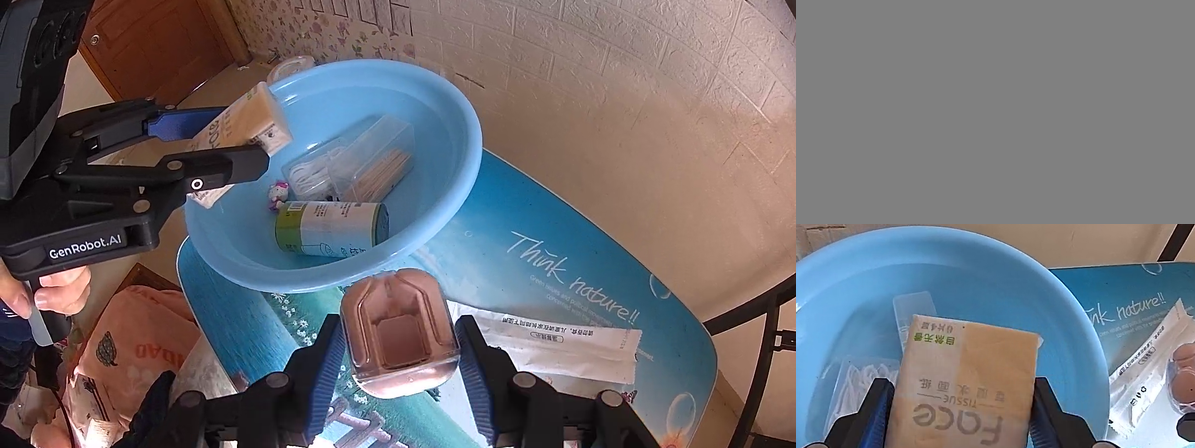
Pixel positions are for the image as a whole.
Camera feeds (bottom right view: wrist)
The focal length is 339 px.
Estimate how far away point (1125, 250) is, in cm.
88.0
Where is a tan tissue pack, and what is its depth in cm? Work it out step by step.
Location: (964, 411)
Edges: (893, 401), (1028, 426)
Apparent size = √((1028 − 893)² + (426 − 401)²) = 137 px
Actual size ≈ 4.4 cm
Distance from the camera = focal length × actual size / apparent size = 339 × 4.4 / 137 = 10.9 cm
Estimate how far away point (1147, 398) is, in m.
0.26
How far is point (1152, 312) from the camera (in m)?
0.35
